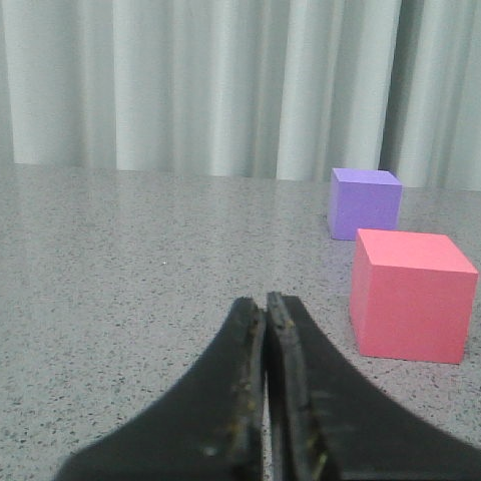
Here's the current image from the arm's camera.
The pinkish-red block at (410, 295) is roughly 7.6 cm across.
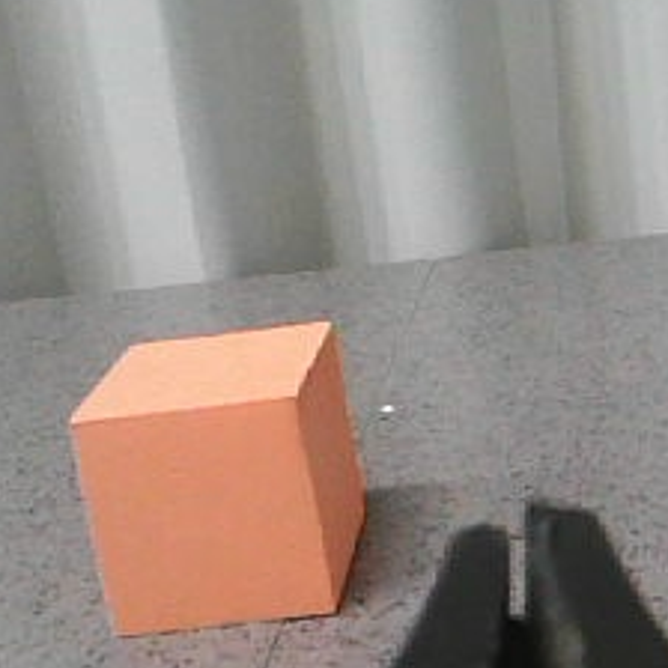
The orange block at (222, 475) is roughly 8.0 cm across.
